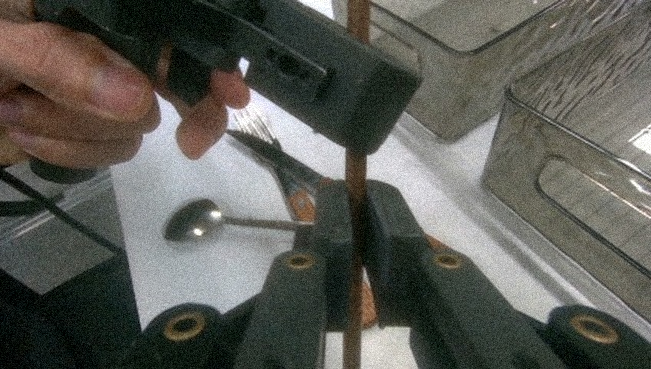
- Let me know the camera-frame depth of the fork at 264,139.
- About 28.2 cm.
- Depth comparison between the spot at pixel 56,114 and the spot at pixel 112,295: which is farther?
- The spot at pixel 112,295.
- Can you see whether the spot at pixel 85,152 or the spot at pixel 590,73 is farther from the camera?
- The spot at pixel 590,73.
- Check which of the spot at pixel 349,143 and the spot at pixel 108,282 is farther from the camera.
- The spot at pixel 108,282.
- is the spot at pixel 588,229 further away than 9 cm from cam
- Yep.
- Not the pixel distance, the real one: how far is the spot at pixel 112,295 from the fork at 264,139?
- About 19.1 cm.
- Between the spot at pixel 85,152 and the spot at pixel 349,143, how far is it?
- About 13.3 cm.
